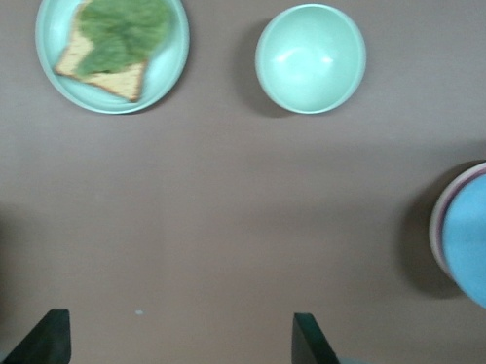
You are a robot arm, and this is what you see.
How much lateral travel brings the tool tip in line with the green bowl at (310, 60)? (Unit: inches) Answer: Looks like 6.0 in to the right.
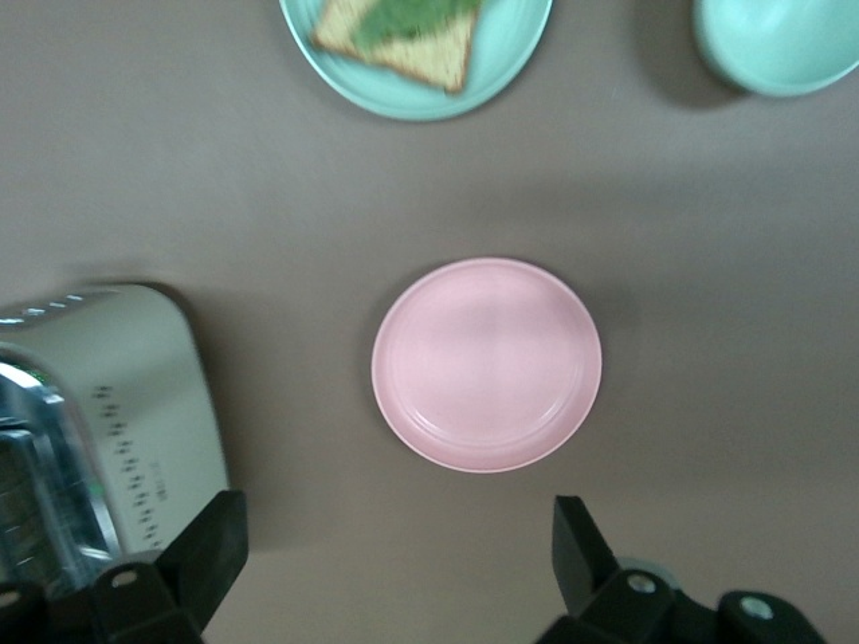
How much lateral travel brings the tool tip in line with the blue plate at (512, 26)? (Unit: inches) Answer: Looks like 2.7 in to the right.
